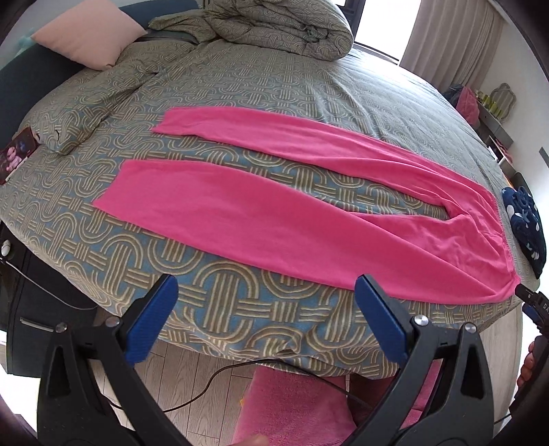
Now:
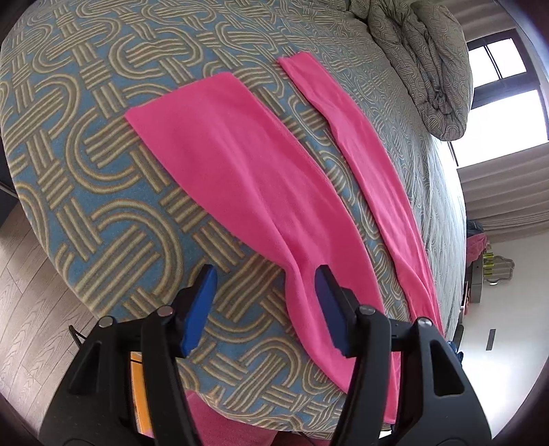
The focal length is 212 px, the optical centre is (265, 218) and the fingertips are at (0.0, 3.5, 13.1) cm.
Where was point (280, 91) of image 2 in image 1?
[161, 145]
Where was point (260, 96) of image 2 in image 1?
[150, 157]
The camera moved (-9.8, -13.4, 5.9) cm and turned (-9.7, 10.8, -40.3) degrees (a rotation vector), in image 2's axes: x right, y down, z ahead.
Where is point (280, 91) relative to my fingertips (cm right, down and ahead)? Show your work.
Match in image 1: (161, 145)
Lens distortion: too large to triangulate
Depth by eye ≈ 18.5 cm
Right of the camera ≈ 1.5 cm
Down from the camera ≈ -12.7 cm
From the fingertips = (right, down, depth) − fingertips = (1.5, -12.7, 18.5) − (0.0, 3.5, 13.1) = (1.5, -16.2, 5.4) cm
Would closing now pinch that exact spot? no
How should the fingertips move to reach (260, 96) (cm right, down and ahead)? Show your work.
Match in image 1: (150, 157)
Lens distortion: too large to triangulate
Depth by eye ≈ 16.9 cm
Right of the camera ≈ -0.4 cm
Down from the camera ≈ -11.0 cm
From the fingertips = (right, down, depth) − fingertips = (-0.4, -11.0, 16.9) − (0.0, 3.5, 13.1) = (-0.4, -14.5, 3.8) cm
Would closing now pinch that exact spot? no
